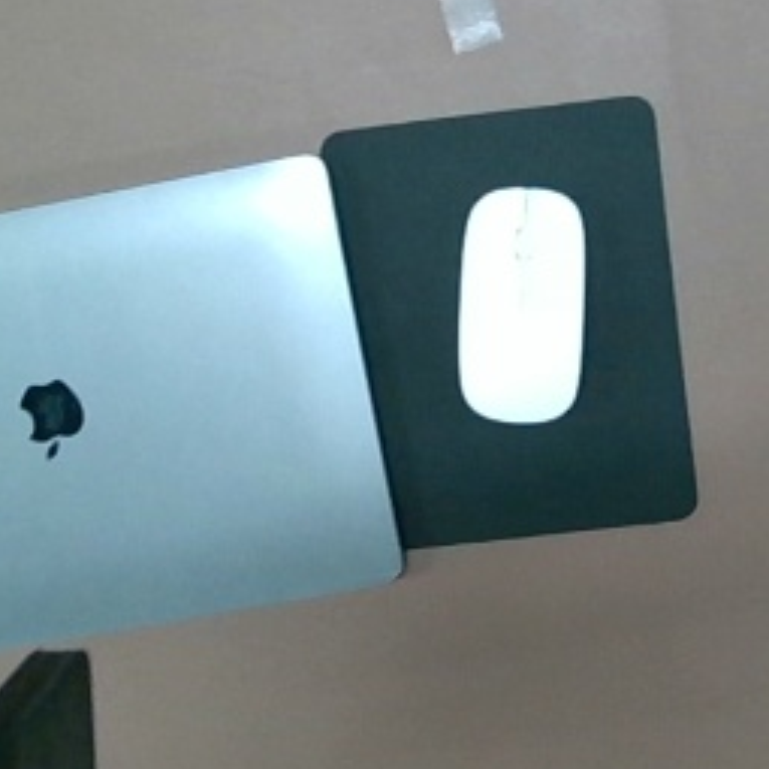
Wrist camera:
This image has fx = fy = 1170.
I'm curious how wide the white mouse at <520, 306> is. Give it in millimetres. 59 millimetres
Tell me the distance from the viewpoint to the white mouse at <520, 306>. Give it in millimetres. 558 millimetres
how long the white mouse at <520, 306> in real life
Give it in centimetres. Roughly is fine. 11 centimetres
